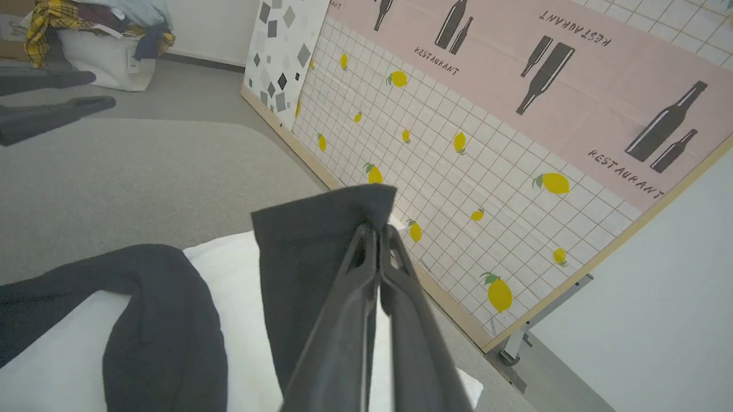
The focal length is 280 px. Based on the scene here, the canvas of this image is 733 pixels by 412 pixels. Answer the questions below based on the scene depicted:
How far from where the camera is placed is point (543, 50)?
69.1cm

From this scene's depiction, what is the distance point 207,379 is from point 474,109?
0.861m

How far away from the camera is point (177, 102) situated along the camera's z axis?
4.499 ft

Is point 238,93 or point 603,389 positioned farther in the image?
point 238,93

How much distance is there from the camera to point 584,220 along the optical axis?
2.262ft

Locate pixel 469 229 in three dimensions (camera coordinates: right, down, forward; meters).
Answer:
(0.331, 0.077, 0.890)

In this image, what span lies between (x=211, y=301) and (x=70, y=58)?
1671 millimetres

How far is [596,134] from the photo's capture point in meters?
0.650

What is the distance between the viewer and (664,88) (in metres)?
0.560

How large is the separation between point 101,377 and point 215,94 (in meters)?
1.702

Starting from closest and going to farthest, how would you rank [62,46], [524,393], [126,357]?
[126,357] → [524,393] → [62,46]

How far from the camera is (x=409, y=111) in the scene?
38.08 inches

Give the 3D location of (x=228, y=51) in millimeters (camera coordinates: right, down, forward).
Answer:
(-915, -1033, 1859)

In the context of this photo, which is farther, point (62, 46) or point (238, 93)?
point (238, 93)

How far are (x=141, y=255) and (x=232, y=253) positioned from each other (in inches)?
3.74

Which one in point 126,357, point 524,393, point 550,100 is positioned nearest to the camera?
point 126,357

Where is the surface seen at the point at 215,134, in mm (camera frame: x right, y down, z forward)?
(-318, -150, 591)

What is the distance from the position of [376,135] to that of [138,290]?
2.992 ft

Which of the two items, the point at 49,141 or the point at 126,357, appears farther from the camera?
the point at 49,141

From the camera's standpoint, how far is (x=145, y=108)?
4.076 feet

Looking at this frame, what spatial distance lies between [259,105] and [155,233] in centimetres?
140.7

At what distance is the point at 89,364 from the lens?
221 millimetres

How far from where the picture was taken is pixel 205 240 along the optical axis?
362 millimetres
